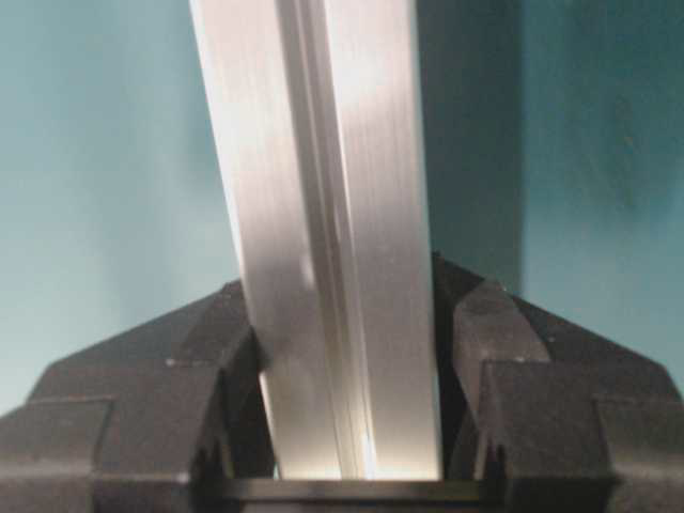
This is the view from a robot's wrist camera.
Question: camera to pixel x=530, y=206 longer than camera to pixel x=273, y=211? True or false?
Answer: true

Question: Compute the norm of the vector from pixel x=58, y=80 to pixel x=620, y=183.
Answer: approx. 13.7 cm

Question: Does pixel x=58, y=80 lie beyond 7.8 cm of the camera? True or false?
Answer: true

